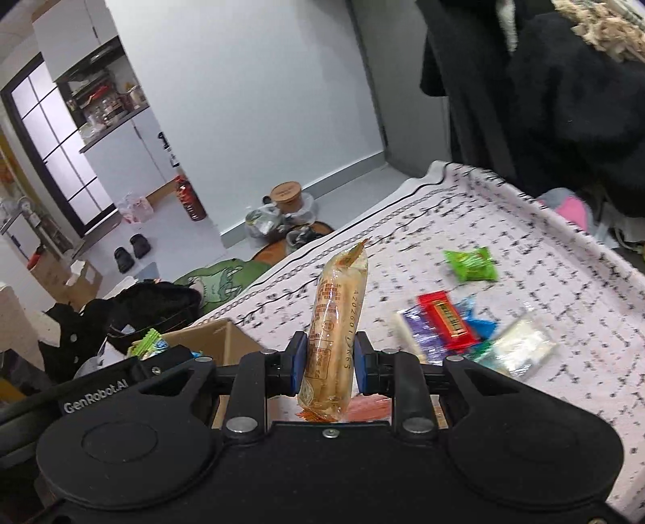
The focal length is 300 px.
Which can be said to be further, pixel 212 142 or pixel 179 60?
pixel 212 142

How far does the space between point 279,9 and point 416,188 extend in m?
1.03

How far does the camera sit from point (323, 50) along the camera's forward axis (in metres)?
1.04

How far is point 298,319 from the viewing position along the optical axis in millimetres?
360

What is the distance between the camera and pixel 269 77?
1.04 meters

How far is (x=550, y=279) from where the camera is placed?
27.5 cm

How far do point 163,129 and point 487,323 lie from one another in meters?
1.23

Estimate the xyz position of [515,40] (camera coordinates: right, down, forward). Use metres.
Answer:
(0.282, -0.343, 0.296)

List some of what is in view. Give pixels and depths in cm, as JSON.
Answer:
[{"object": "biscuit pack", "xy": [337, 323], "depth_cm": 12.5}]

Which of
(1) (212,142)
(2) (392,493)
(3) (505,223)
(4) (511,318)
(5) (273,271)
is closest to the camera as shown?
(2) (392,493)

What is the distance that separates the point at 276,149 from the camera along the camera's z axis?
1237 millimetres

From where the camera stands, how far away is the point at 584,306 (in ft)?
0.78

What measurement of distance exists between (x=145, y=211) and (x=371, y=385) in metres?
2.35

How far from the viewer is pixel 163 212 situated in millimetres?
1899

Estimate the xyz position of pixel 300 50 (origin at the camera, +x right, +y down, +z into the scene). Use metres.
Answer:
(-0.125, -0.881, 1.008)

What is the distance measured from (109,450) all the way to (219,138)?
127.1 centimetres

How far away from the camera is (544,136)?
290 mm

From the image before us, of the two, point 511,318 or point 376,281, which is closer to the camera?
point 511,318
